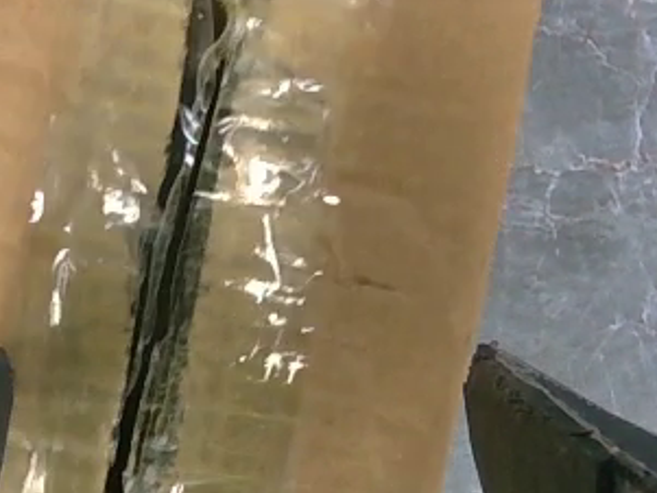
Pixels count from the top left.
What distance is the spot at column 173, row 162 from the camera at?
15.0 centimetres

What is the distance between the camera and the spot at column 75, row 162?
14.7 centimetres

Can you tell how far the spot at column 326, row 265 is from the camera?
15.9 centimetres

